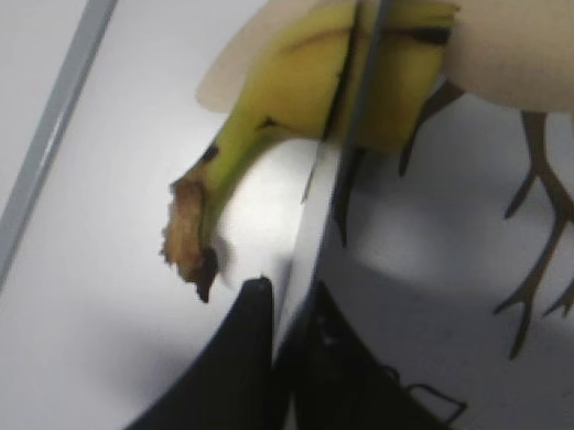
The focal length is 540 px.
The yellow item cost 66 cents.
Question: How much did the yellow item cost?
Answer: The yellow item cost 66 cents.

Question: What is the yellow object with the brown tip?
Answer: It is a banana.

Question: So how far away from us is the banana at pixel 294,77 in this picture in cm? Reply in plain English.
Answer: About 12.7 centimetres.

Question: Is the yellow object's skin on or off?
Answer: Its skin is still on.

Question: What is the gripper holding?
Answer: A long, thin grey object

